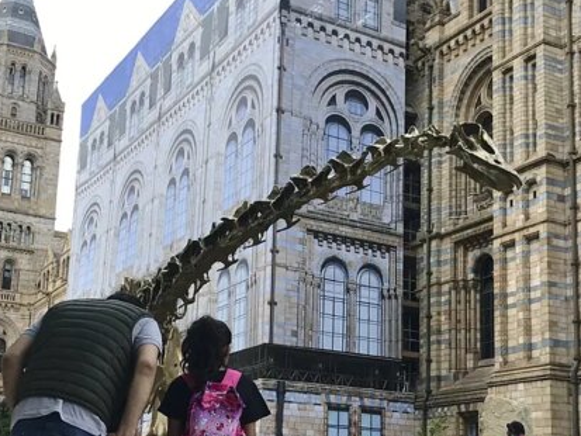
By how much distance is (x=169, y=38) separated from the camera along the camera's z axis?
36.5 metres

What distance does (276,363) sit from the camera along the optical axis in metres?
25.2

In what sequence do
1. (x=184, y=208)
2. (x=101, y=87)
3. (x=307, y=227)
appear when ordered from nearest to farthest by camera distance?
1. (x=307, y=227)
2. (x=184, y=208)
3. (x=101, y=87)

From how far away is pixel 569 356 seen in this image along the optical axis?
21.9 m

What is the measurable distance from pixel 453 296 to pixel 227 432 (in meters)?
22.7

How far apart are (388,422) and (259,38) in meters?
11.6

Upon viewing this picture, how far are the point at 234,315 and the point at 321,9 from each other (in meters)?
9.26

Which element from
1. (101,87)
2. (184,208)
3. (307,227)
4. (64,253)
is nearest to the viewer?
(307,227)

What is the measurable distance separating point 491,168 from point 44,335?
16.5ft

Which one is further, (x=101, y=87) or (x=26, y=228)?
(x=26, y=228)

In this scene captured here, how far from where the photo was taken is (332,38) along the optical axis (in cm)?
2865

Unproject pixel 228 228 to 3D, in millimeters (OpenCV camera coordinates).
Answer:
(-585, 102, 9307)

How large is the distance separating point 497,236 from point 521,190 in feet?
4.88

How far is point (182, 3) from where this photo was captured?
1412 inches

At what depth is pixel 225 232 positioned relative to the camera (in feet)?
30.6

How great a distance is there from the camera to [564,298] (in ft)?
73.1

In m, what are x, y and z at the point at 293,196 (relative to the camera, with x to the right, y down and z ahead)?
(0.03, -0.21, 9.33)

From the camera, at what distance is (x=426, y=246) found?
92.9 ft

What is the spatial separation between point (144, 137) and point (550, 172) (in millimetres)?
18164

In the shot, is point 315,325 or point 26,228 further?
point 26,228

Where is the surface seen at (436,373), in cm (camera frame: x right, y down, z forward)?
(410, 435, 2699)

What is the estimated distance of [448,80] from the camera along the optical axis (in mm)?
29096

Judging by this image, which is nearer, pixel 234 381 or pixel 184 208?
pixel 234 381
